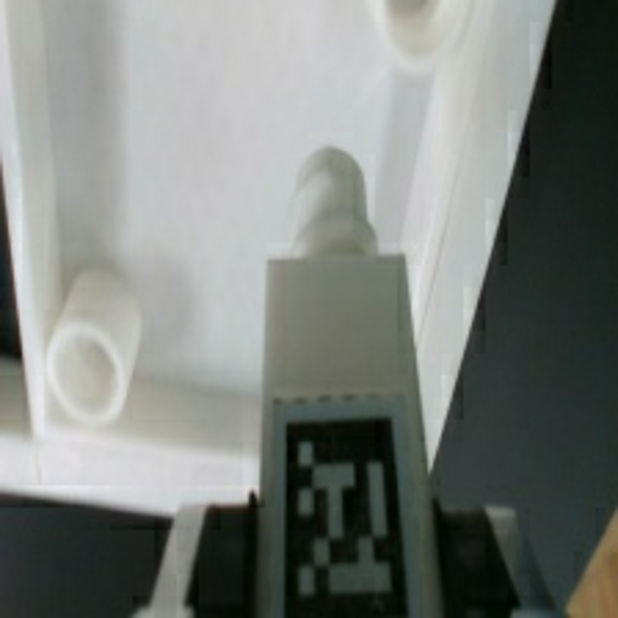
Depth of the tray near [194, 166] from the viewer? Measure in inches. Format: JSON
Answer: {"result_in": 7.5}
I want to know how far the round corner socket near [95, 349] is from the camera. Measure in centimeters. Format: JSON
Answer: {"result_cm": 20.3}
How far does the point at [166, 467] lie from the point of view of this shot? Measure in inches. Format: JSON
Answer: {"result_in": 8.5}
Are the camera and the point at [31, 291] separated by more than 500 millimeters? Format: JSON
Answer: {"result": false}
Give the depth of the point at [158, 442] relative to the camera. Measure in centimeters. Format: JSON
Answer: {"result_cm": 21.1}
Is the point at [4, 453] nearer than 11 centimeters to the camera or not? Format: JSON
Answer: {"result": false}
